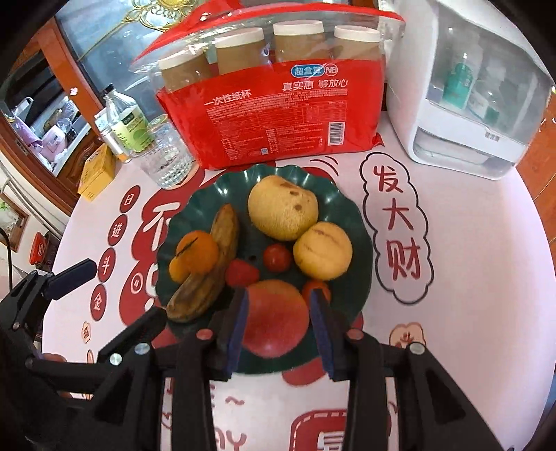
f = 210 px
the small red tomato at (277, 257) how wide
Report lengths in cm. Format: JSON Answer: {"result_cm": 3.0}
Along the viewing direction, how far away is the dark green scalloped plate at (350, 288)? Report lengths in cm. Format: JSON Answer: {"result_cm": 18.6}
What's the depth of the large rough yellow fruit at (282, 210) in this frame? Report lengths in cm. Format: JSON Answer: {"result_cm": 18.4}
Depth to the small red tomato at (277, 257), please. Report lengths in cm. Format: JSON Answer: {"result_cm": 20.4}
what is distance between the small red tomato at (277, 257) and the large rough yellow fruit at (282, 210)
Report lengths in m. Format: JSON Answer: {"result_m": 0.047}
